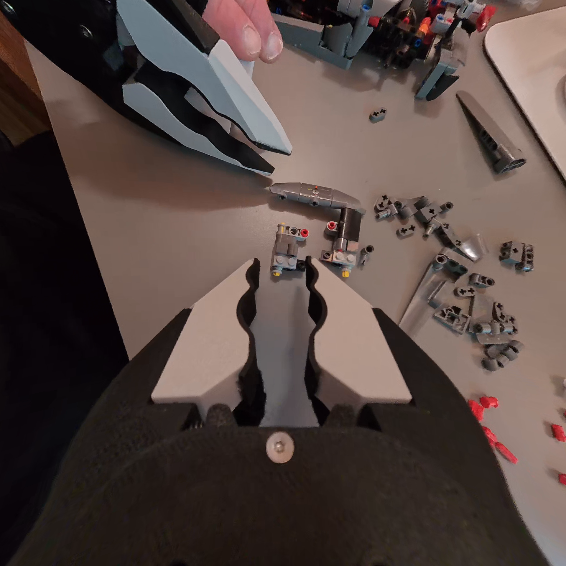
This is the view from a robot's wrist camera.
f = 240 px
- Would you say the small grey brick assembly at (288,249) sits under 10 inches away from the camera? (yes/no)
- Yes.
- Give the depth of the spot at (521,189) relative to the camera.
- 8.2 inches.
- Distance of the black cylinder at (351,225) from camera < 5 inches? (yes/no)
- No.
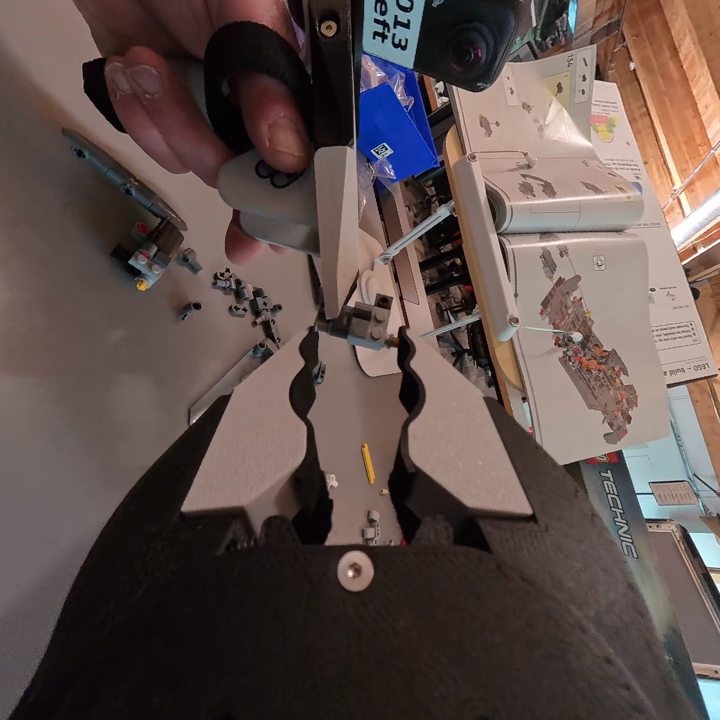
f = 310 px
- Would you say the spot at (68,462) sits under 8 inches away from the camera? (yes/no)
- Yes.
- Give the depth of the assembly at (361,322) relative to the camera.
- 5.2 inches.
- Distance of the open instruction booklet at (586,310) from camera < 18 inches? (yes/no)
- Yes.
